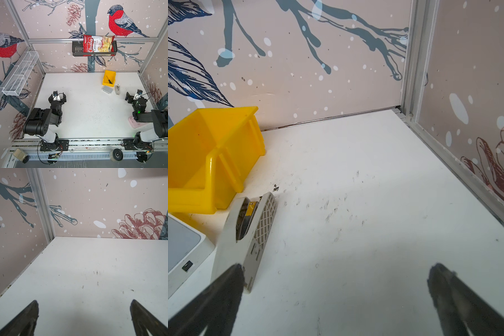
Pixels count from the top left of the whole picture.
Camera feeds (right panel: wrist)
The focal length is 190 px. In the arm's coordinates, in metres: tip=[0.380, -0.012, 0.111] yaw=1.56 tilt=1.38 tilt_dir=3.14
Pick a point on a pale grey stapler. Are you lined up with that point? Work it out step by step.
Pale grey stapler: at (249, 232)
Where the gripper would land if lowered vertically: (342, 334)
Error right in the picture ≈ -0.096 m
Error up in the picture ≈ 0.076 m
Picture right, in the arm's axes = (cos(yaw), sin(yaw)) = (cos(1.56), sin(1.56)) = (0.011, 1.000)
Picture up, in the arm's axes = (-sin(yaw), cos(yaw)) = (-1.000, 0.011)
Move = error right × picture right + error up × picture up = -0.096 × (0.011, 1.000) + 0.076 × (-1.000, 0.011) = (-0.077, -0.095) m
New position = tip + move = (0.380, -0.012) + (-0.077, -0.095) = (0.303, -0.107) m
Distance to move = √((-0.077)² + (-0.095)²) = 0.122 m
Lined up (within 0.02 m)? 0.122 ≥ 0.02, so no
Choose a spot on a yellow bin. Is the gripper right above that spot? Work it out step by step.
Yellow bin: at (194, 162)
Where the gripper would land if lowered vertically: (342, 334)
Error right in the picture ≈ -0.254 m
Error up in the picture ≈ 0.226 m
Picture right, in the arm's axes = (cos(yaw), sin(yaw)) = (cos(1.56), sin(1.56)) = (0.011, 1.000)
Picture up, in the arm's axes = (-sin(yaw), cos(yaw)) = (-1.000, 0.011)
Move = error right × picture right + error up × picture up = -0.254 × (0.011, 1.000) + 0.226 × (-1.000, 0.011) = (-0.229, -0.252) m
New position = tip + move = (0.380, -0.012) + (-0.229, -0.252) = (0.151, -0.264) m
Distance to move = √((-0.229)² + (-0.252)²) = 0.341 m
Lined up (within 0.02 m)? 0.341 ≥ 0.02, so no
